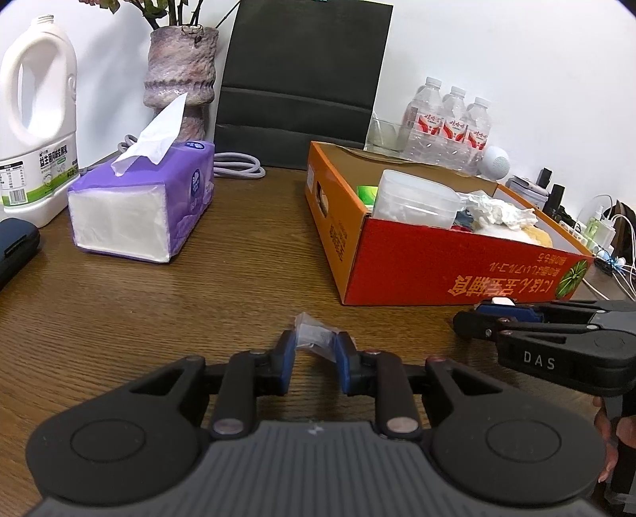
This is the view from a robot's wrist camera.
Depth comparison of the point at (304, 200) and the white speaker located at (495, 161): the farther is the white speaker located at (495, 161).
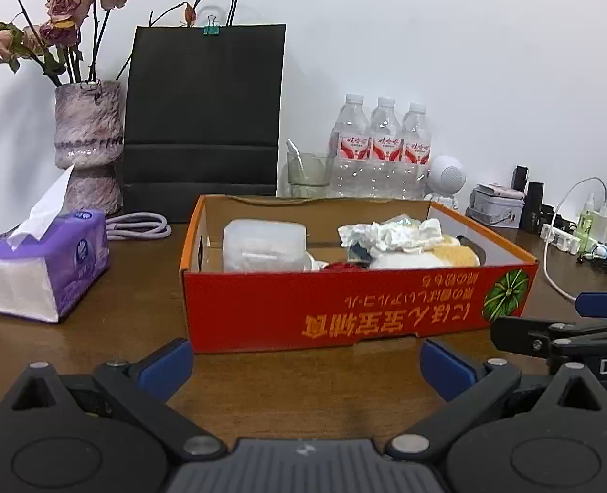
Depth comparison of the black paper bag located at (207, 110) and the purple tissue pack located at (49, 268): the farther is the black paper bag.
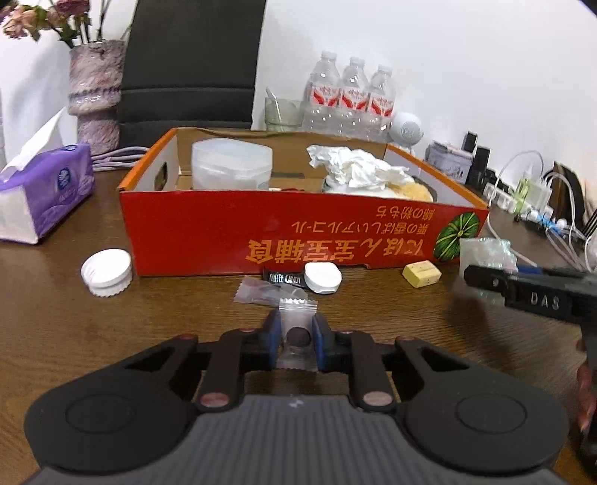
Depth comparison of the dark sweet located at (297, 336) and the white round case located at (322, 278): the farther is the white round case.
